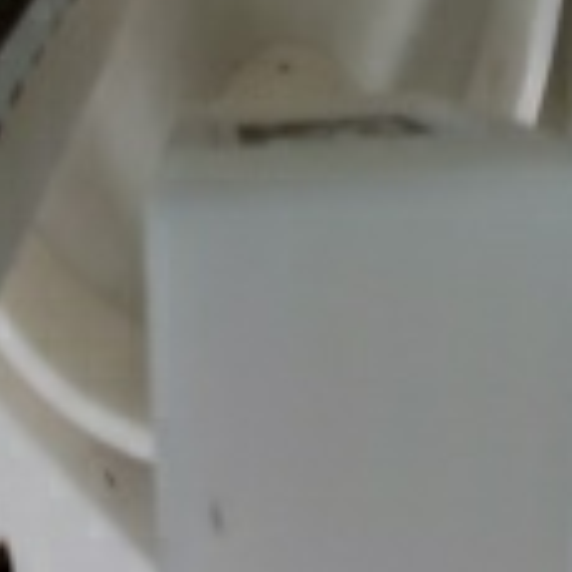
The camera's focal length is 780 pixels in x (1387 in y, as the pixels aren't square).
Give the depth of the round seat at (x=82, y=335) relative to the camera.
1: 0.138 metres 2: 0.079 metres 3: 0.421 metres 4: 0.241 metres
1

Need depth of pixel (x=266, y=370) from the camera.
1: 0.028 metres 2: 0.061 metres 3: 0.013 metres 4: 0.006 metres
2

Compare the depth of pixel (x=300, y=27) and the plain white leg at (x=380, y=410). Which is farther?
1: pixel (x=300, y=27) 2: the plain white leg at (x=380, y=410)
1

Estimate the distance from the camera to pixel (x=246, y=470).
1: 0.062 metres 2: 0.102 metres
1

How far is pixel (x=126, y=82) from me, looking through this camera?
1: 0.140 metres 2: 0.290 metres 3: 0.600 metres
1

Please compare pixel (x=191, y=345) and pixel (x=121, y=176) and say which is nearer to the camera.
1: pixel (x=121, y=176) 2: pixel (x=191, y=345)
2

